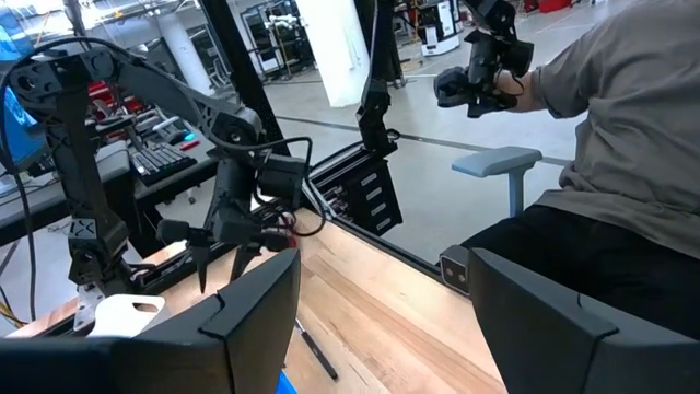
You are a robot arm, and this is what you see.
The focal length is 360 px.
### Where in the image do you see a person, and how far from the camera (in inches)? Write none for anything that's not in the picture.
(613, 164), 24.1 inches

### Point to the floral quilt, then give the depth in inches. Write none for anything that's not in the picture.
none

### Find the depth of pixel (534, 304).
2.9 inches

